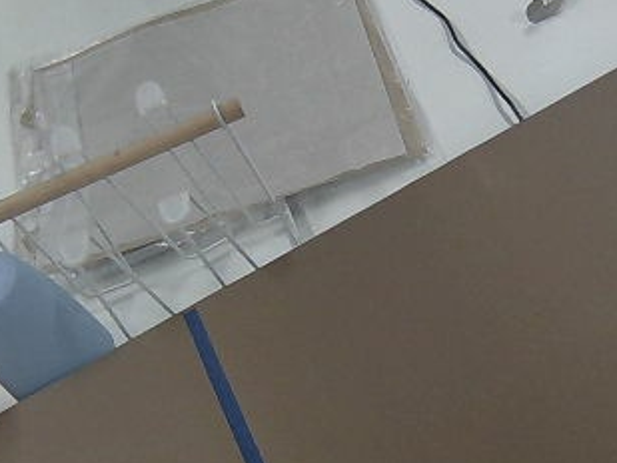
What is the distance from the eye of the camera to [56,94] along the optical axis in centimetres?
94.1

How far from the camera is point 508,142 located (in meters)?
0.616

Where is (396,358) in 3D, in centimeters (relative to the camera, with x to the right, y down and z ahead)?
(5.3, 7.6, 55.2)

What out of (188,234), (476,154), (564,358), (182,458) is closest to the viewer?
(564,358)

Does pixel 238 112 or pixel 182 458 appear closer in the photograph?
pixel 182 458

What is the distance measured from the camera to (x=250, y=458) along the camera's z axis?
54.6 cm

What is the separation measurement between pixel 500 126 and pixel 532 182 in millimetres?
174

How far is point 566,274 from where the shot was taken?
0.548 meters

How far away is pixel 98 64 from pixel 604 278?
0.584 metres

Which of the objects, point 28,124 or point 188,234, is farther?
point 28,124

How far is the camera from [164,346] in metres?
0.610

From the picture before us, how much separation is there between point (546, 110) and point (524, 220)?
89 millimetres

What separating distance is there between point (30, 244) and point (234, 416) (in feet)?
0.996

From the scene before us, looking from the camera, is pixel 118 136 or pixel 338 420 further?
pixel 118 136

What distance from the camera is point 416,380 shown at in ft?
1.773

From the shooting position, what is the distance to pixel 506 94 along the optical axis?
0.774m

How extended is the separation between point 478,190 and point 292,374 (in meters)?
0.169

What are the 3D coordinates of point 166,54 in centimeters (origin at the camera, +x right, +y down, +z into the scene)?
(-13.2, -16.6, 91.7)

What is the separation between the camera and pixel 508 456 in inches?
19.52

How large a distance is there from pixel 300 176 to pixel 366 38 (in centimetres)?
15.6

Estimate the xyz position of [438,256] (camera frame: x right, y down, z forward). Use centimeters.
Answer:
(8.2, 1.6, 58.4)

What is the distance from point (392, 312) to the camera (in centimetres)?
57.1

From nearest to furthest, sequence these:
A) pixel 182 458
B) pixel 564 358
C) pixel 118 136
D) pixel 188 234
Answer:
pixel 564 358
pixel 182 458
pixel 188 234
pixel 118 136
